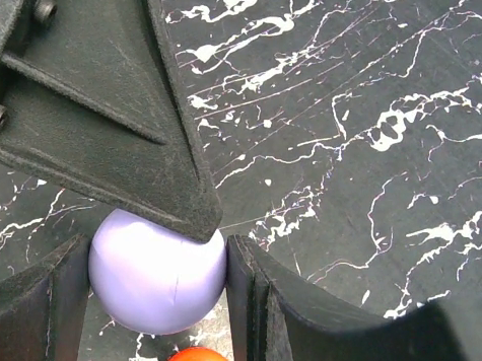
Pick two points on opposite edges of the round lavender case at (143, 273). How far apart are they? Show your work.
Actual size ≈ 4.6 cm
Edges: (89, 262), (221, 290)
Apparent size = √((221 − 89)² + (290 − 262)²) = 135 px
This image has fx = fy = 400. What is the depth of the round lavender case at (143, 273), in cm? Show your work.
Depth = focal length × actual size / apparent size = 400 × 4.6 / 135 = 13.6 cm
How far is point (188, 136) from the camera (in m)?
0.12
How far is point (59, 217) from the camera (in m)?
0.28
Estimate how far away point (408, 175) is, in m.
0.30
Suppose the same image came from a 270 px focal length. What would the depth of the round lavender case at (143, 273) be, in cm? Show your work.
Depth = focal length × actual size / apparent size = 270 × 4.6 / 135 = 9.2 cm
